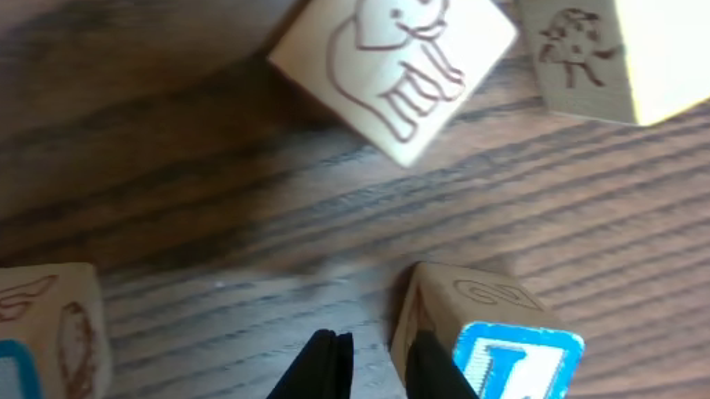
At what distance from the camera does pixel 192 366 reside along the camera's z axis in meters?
0.114

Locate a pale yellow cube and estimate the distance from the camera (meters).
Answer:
(654, 29), 0.081 meters

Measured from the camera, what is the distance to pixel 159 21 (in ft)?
0.300

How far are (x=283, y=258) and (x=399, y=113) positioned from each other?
53mm

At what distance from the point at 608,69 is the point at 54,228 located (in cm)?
11.9

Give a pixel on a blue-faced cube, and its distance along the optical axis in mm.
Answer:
(4, 351), 73 mm

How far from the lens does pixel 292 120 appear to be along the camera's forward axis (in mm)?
102

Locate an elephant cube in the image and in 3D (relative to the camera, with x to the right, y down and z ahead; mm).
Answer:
(391, 35), at (6, -26, 71)

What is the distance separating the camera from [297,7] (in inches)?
3.76

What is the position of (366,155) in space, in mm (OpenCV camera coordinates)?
(3, -11, 108)

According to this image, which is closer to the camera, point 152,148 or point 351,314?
point 152,148

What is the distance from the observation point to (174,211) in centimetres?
10.2

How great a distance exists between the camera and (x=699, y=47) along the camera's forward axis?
0.083 meters

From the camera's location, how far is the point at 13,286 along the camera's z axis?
0.293ft

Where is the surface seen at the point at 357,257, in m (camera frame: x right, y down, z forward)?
(0.001, 0.015, 0.115)

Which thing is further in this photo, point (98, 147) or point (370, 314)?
point (370, 314)

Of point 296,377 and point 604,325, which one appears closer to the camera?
point 296,377

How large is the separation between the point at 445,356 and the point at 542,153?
2.56 inches

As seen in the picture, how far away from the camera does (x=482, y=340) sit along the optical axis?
3.68 inches

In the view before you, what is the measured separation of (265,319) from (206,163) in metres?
0.042
